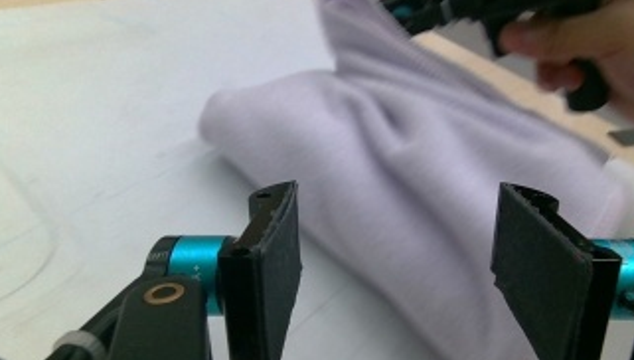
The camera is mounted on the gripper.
Tell me the distance between the surface at x=243, y=137 and the surface at x=313, y=252. I need it in cm. approximately 6.5 centimetres
Estimate the real-world distance between the surface at x=354, y=266 and the towel seen at x=411, y=196. I need it in cm. approximately 4.1 centimetres
Which is the more faraway one, the surface at x=265, y=36 or the towel seen at x=411, y=196? the surface at x=265, y=36
Depth estimate for the surface at x=356, y=34, please. I need it in cm. approximately 23.5 centimetres
For this image, determine the depth of the surface at x=243, y=137. I need it in cm. approximately 21.3 centimetres
is the surface at x=401, y=32 nearer to camera compared to the surface at x=123, y=20 yes
The surface at x=123, y=20 to the surface at x=265, y=36, how far, in cm? approximately 10.6 centimetres
Straight-line distance, the surface at x=356, y=34 to the surface at x=401, y=32, in cm? approximately 2.5 centimetres
